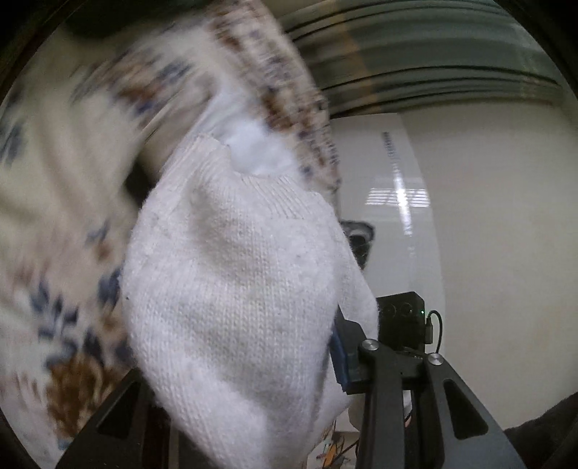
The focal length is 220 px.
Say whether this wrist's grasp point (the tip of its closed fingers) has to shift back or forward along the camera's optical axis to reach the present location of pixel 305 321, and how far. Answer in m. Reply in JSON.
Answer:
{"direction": "back", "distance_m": 0.041}

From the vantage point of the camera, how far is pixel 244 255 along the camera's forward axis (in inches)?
3.70

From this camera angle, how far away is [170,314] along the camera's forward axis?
75mm

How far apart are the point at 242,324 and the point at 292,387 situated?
3.6 centimetres

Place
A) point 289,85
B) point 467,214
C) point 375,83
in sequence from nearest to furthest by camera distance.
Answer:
point 289,85
point 467,214
point 375,83

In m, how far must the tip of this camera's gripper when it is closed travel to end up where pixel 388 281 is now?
0.891

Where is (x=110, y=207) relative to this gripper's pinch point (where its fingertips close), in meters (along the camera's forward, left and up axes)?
(0.067, 0.217, 0.079)

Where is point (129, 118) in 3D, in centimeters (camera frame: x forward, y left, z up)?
(21.1, 22.9, 17.7)

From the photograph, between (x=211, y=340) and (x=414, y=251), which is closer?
(x=211, y=340)

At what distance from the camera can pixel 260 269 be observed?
0.304ft

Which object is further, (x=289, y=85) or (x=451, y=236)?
(x=451, y=236)

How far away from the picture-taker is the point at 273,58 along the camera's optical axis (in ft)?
1.901

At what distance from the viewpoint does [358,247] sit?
0.819 metres

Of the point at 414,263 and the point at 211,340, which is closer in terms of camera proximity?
the point at 211,340

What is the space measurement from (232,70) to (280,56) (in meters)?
0.400

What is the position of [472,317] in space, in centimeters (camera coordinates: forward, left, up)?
(70.0, -81.3, -32.9)

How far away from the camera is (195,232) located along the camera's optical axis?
0.099 meters

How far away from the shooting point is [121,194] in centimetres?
21.3

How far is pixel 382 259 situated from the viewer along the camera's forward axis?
37.00 inches

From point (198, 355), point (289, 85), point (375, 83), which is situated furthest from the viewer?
point (375, 83)

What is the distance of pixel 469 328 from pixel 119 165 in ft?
4.009

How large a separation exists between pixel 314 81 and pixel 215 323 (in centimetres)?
148.4

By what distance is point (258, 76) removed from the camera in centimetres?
48.4

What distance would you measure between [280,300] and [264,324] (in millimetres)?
12

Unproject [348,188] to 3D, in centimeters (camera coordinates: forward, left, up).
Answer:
(110.3, -29.6, 29.0)

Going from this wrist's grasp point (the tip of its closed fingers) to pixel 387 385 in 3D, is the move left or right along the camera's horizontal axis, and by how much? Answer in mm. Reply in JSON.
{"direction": "right", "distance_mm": 32}

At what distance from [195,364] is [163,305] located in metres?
0.026
